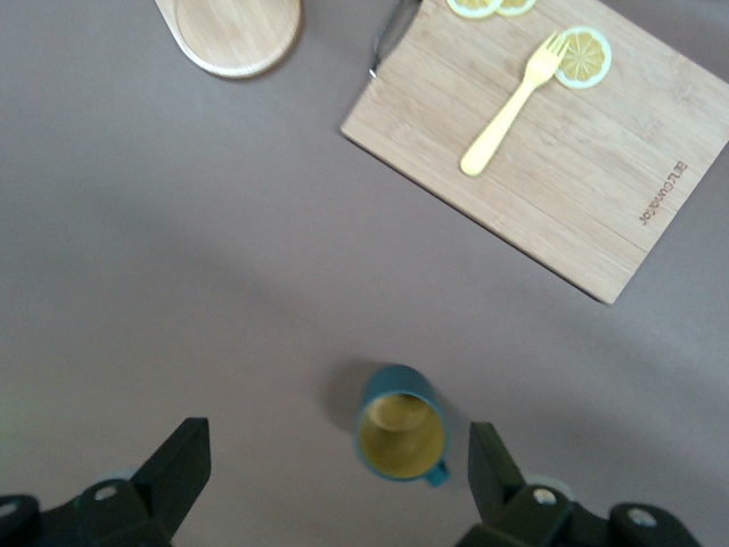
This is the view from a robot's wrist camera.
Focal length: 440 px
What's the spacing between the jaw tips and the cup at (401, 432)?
I estimate 12.4 inches.

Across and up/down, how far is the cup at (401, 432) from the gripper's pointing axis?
Move 1.8 inches right and 4.9 inches down.

